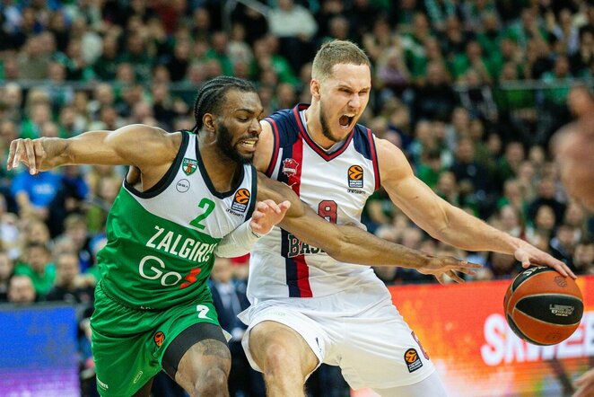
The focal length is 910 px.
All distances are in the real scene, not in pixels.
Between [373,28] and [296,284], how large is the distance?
10.2 metres

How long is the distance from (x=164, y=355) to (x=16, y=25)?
339 inches

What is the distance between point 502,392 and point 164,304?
17.0 feet

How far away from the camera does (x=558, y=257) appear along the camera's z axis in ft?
38.5

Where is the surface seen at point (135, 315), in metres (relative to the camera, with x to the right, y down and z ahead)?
(-0.99, 0.72, 5.63)

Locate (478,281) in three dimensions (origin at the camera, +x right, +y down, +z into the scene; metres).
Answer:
(1.98, 0.91, 9.98)

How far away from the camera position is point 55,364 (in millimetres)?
8570

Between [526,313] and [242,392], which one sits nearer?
[526,313]

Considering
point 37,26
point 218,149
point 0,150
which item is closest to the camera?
point 218,149

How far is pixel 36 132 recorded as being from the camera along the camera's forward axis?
10906 millimetres

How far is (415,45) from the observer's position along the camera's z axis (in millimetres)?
15633

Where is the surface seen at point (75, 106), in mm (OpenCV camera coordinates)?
(-2808, -1168, 11602)

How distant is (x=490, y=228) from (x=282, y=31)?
9607 millimetres

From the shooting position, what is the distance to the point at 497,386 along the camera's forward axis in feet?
31.6

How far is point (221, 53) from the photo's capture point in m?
13.9

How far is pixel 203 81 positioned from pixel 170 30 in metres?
1.67

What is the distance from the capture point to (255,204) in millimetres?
5582

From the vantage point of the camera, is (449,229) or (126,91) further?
(126,91)

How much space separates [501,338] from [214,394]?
17.6ft

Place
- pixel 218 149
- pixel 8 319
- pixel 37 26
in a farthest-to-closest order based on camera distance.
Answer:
pixel 37 26
pixel 8 319
pixel 218 149

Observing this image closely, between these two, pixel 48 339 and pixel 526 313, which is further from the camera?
pixel 48 339

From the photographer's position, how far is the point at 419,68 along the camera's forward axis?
1525cm

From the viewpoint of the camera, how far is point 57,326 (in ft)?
28.3
